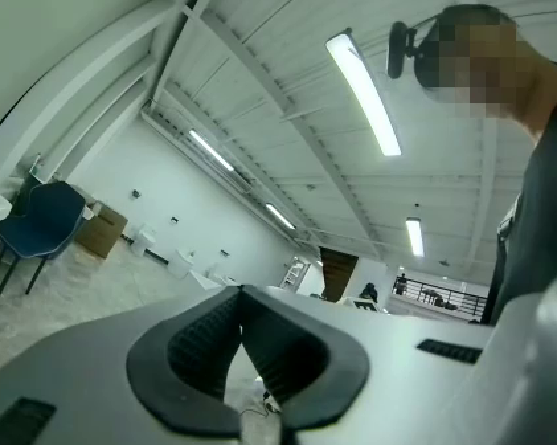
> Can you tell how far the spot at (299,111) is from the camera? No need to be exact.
About 184 centimetres
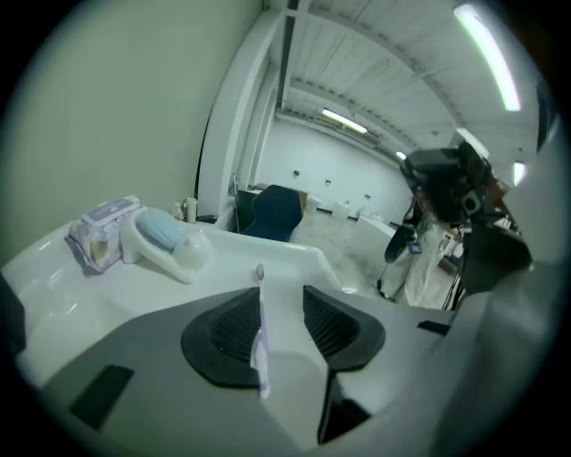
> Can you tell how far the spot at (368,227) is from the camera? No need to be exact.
About 214 centimetres
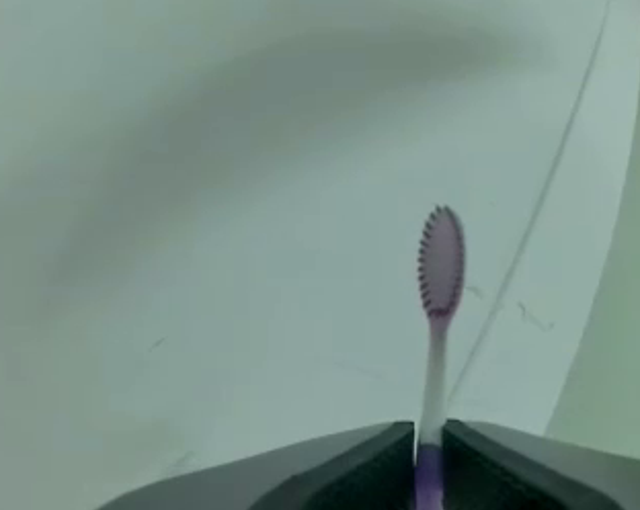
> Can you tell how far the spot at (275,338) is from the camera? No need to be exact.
About 21 centimetres
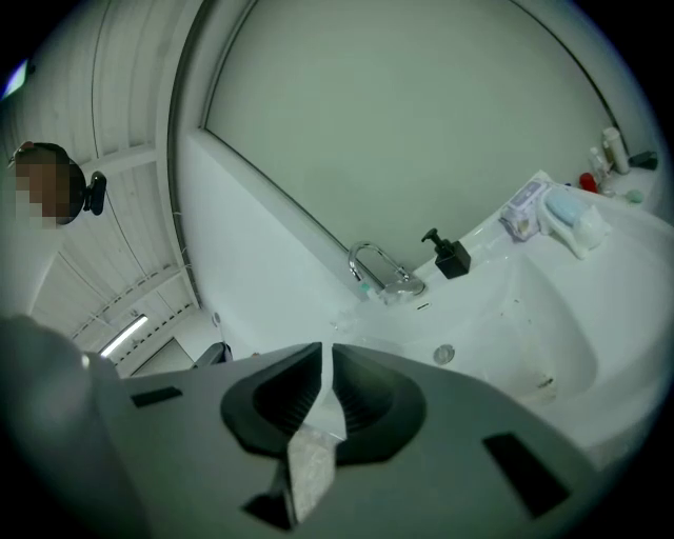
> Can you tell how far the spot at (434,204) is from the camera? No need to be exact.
About 52 centimetres
